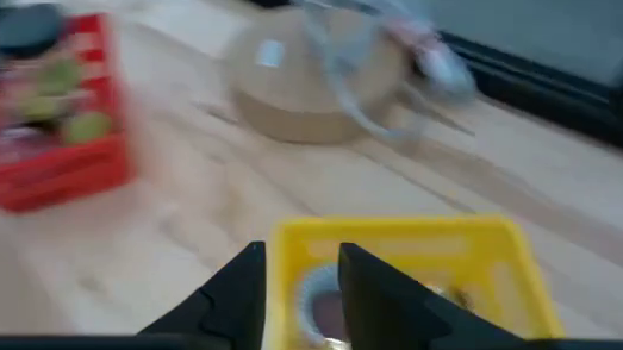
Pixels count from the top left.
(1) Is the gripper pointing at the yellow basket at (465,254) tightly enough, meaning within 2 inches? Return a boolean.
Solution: False
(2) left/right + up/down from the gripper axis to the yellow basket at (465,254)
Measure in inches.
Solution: 3.6 right / 1.7 down
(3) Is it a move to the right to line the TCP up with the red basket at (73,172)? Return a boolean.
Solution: False
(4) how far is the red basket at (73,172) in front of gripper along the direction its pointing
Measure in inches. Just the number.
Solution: 5.6
